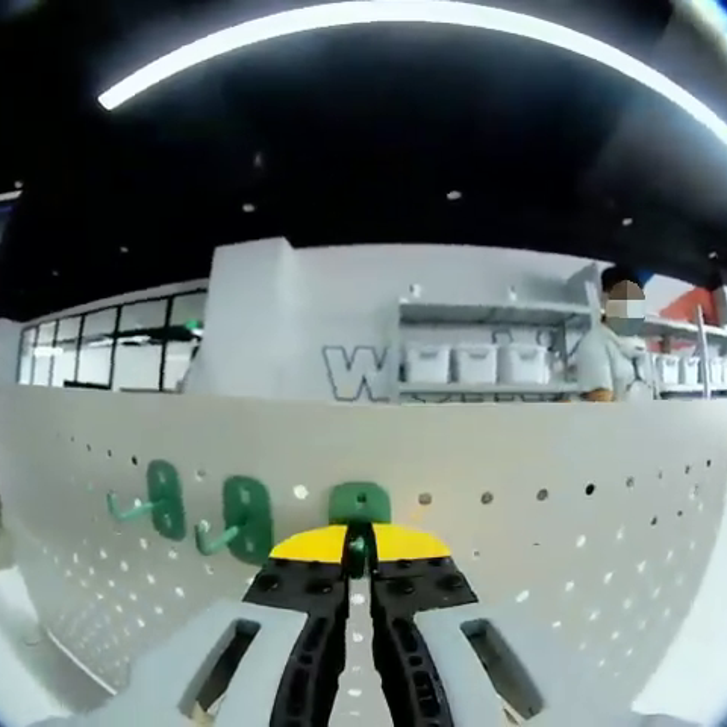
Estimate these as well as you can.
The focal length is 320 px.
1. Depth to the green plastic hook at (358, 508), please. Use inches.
4.8
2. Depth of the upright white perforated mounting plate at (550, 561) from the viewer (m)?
0.109
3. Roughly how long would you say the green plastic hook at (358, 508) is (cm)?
2.5
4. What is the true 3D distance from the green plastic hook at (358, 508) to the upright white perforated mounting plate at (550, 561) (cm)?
9.4
